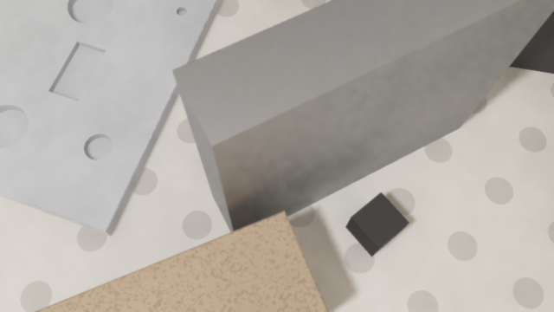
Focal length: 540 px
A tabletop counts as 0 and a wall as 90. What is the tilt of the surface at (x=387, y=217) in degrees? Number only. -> 0
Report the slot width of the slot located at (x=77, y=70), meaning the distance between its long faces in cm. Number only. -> 2
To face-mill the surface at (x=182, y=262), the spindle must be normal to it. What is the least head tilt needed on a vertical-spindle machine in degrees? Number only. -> 0
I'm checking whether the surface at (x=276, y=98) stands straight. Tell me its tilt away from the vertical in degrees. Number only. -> 90
